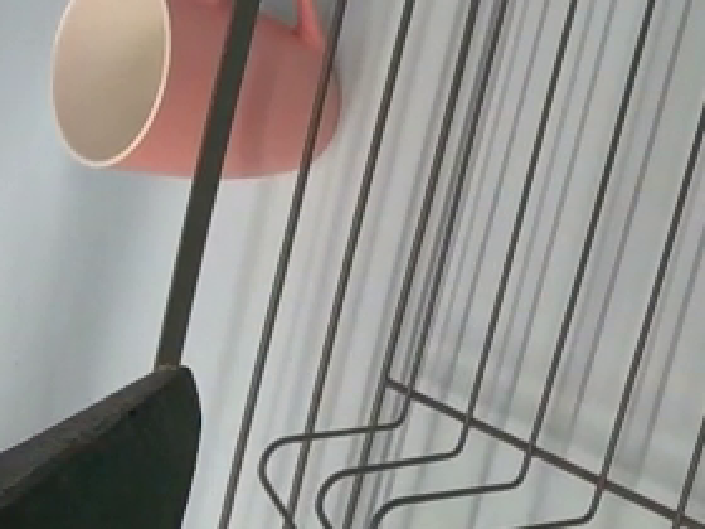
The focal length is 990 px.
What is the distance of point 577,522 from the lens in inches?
13.62

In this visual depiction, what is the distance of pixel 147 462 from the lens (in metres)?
0.131

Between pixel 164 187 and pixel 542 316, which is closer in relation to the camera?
pixel 542 316

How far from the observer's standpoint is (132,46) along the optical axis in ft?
1.440

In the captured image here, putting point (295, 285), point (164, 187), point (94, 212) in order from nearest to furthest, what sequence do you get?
point (295, 285) < point (164, 187) < point (94, 212)

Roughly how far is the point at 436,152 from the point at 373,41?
0.216 feet

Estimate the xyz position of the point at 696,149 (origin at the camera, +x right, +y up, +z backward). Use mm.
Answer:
(117, 39, -325)

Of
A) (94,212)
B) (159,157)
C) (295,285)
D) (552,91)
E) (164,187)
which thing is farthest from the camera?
(94,212)

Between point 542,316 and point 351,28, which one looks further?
point 351,28

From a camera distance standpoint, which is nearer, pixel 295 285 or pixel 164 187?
pixel 295 285

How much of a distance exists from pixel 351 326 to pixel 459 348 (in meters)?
0.062

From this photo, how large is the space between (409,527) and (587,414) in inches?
3.97

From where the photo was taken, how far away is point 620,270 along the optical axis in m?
0.348

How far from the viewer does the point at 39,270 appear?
62.4cm

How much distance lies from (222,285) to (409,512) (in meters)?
0.157

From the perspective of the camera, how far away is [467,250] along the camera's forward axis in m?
0.397

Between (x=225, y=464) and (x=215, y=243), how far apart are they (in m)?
0.110

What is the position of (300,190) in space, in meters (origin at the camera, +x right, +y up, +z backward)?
(-0.019, 0.028, -0.381)

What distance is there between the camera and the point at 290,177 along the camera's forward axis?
473 mm

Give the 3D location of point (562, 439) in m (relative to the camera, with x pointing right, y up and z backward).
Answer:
(0.079, -0.066, -0.362)

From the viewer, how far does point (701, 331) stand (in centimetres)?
32.5

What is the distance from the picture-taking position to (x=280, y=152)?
17.30 inches

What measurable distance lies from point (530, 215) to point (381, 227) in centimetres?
7.7
